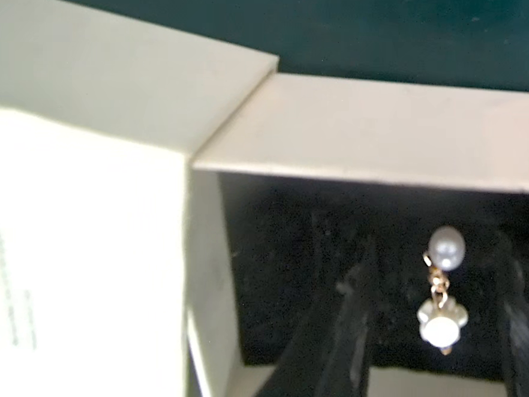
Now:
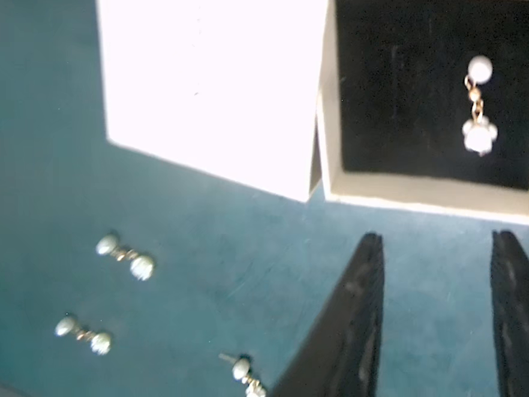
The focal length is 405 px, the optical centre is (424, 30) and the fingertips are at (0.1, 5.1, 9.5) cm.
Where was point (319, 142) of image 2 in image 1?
[196, 359]
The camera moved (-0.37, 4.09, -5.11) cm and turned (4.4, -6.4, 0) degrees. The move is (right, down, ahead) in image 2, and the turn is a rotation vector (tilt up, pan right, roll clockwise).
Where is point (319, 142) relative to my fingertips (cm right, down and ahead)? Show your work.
Match in image 1: (196, 359)
Lens distortion: small
Without the rotation = (196, 359) rotated by (-4.4, 6.4, 0) degrees = (240, 393)
Shift in y = 393 - 142 = 251 px
Pixels from centre = 393 - 30 = 363 px
Depth = (focal length · move down - pixels from centre · move ahead) / shift = (405 · 4.09 - 363 · (-5.11)) / 251 = (1656.45 - (-1854.93)) / 251 = 3511.38 / 251 = 14.0 cm
Right of the camera ≈ -3.7 cm
Down from the camera ≈ 3.6 cm
From the fingertips = (right, down, depth) - fingertips = (-3.7, 3.6, 14.0) - (0.1, 5.1, 9.5) = (-3.8, -1.5, 4.5) cm
If I closed now, would that point be between the fingertips? no
